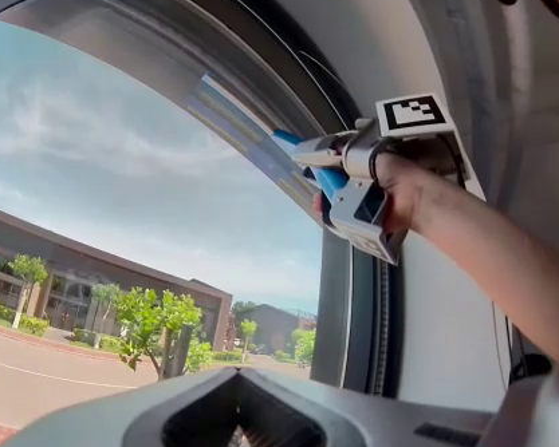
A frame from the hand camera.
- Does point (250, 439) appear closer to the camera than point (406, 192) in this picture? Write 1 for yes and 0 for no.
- 1
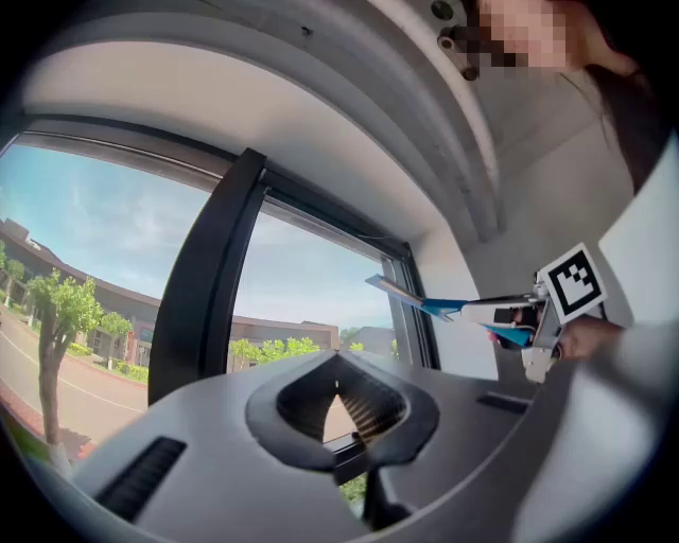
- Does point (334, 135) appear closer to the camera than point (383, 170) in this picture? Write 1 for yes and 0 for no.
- 1
